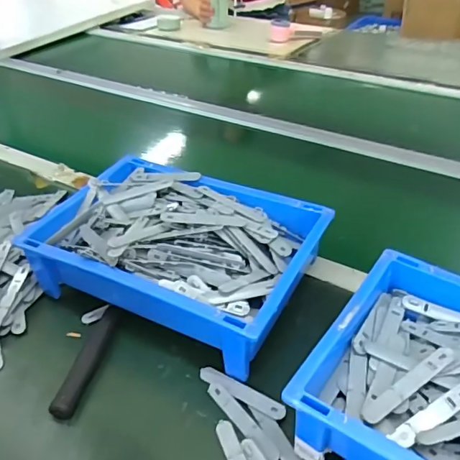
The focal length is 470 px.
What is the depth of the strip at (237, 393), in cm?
45.4
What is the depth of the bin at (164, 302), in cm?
55.2
